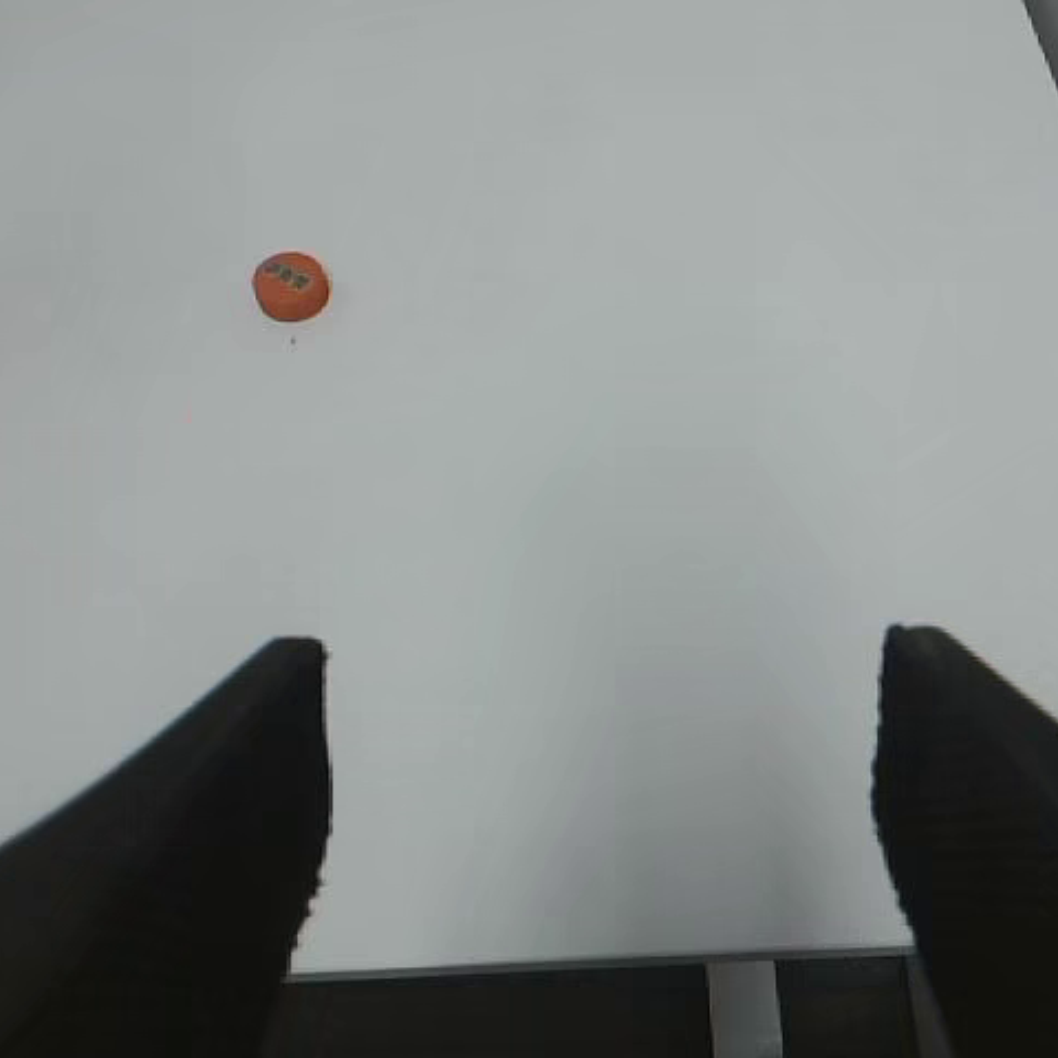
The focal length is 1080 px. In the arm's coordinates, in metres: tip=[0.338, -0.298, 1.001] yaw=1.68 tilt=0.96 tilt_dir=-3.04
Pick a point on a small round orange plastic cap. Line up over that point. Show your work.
Small round orange plastic cap: at (289, 281)
Going straight down, the gripper lands at: (588, 982)
Gap right in the picture: about -0.125 m
Gap up in the picture: about 0.266 m
Picture right, in the arm's axes = (cos(yaw), sin(yaw)) = (cos(1.68), sin(1.68)) = (-0.109, 0.994)
Picture up, in the arm's axes = (-sin(yaw), cos(yaw)) = (-0.994, -0.109)
Move = gap right * picture right + gap up * picture up = -0.125 * (-0.109, 0.994) + 0.266 * (-0.994, -0.109) = (-0.251, -0.153) m
Target = tip + move = (0.338, -0.298) + (-0.251, -0.153) = (0.087, -0.451) m
Length of the move = sqrt((-0.251)^2 + (-0.153)^2) = 0.294 m
Lined up already (within 0.02 m)? 0.294 >= 0.02, so no
